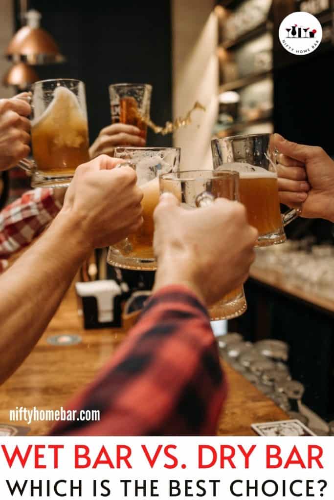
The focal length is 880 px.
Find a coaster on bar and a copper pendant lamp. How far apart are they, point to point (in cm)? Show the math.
Coaster on bar: pixel (64, 339), depth ≈ 261.6 cm
Copper pendant lamp: pixel (33, 43), depth ≈ 437.9 cm
Offset in the image plane ≈ 134.3 cm
Depth offset = 437.9 − 261.6 = 176.3 cm
Total distance = √(offset in the image plane² + depth offset²) = √(134.3² + 176.3²) = 221.6 cm
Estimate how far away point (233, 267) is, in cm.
131.2
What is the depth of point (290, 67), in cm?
460.6
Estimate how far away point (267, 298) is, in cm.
435.7
